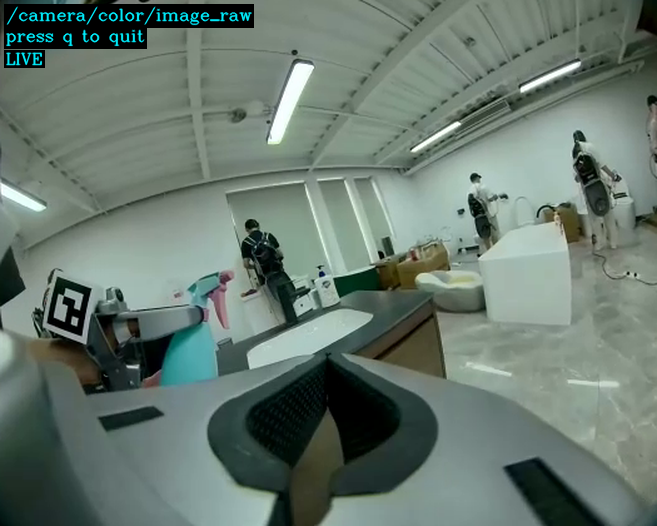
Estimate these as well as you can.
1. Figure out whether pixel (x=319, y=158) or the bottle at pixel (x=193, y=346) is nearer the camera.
The bottle at pixel (x=193, y=346)
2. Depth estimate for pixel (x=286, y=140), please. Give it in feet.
8.8 ft
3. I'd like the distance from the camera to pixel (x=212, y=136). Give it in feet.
6.4 ft
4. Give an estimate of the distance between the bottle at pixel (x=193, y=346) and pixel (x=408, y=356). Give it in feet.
1.9 ft
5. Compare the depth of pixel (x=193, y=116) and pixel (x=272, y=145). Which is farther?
Pixel (x=272, y=145)
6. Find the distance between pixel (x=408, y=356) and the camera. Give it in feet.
1.8 ft
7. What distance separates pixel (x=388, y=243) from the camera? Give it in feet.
15.4 ft
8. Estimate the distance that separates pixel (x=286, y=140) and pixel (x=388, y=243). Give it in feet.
10.9 ft
